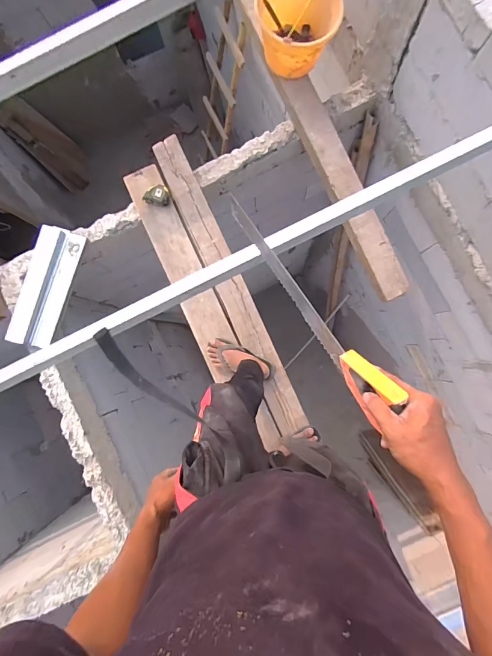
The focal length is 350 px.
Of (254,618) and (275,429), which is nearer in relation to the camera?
(254,618)

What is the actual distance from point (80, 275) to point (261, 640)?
160.1 centimetres

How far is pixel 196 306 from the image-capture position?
1397 millimetres

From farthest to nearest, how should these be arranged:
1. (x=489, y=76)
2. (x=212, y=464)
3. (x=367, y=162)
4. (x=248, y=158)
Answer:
1. (x=367, y=162)
2. (x=248, y=158)
3. (x=489, y=76)
4. (x=212, y=464)

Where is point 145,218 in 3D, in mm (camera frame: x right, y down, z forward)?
(-424, -460, 1463)

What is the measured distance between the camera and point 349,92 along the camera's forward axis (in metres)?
1.523

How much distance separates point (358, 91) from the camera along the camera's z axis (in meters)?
1.524

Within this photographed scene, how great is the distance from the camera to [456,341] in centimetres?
196.6

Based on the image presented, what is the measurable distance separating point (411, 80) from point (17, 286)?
1808 mm

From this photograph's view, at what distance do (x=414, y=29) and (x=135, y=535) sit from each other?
64.90 inches

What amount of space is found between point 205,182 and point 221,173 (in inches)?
3.32

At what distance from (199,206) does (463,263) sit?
46.13 inches

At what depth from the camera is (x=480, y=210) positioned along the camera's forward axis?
1276 millimetres

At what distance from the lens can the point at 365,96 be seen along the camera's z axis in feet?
5.001

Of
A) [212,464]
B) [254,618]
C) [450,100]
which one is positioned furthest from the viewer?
[450,100]

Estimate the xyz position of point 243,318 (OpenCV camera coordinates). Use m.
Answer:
(-0.011, -0.040, 1.393)

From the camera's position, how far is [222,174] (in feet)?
5.082

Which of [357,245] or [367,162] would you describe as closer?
[357,245]

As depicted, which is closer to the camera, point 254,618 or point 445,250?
point 254,618

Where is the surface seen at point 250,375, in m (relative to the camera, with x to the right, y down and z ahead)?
(0.015, 0.156, 1.133)

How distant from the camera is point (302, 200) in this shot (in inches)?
70.34

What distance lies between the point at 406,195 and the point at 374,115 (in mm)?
390

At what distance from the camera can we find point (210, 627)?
0.628 feet
